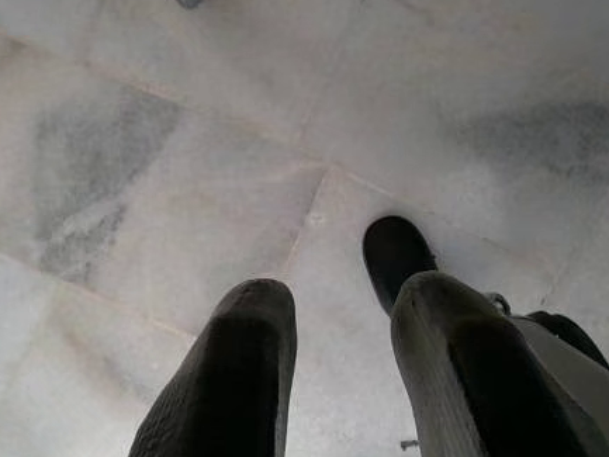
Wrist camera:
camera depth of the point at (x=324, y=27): 0.650 meters.
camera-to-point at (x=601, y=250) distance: 0.627 meters.
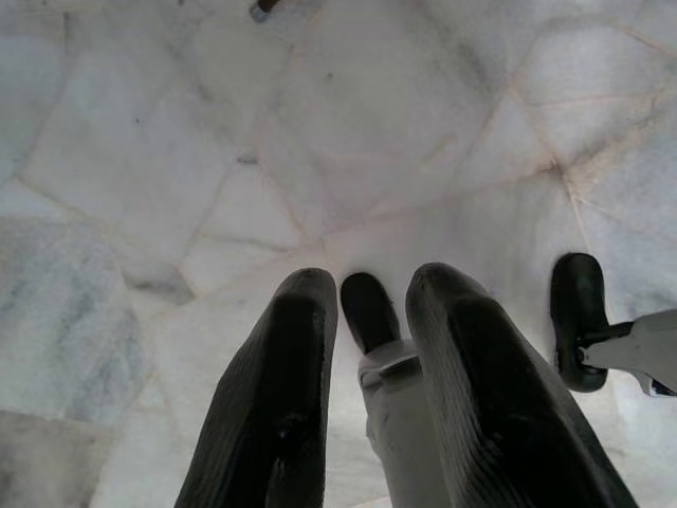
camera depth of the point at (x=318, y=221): 0.673 meters.
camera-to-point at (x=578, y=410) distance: 0.067 meters.
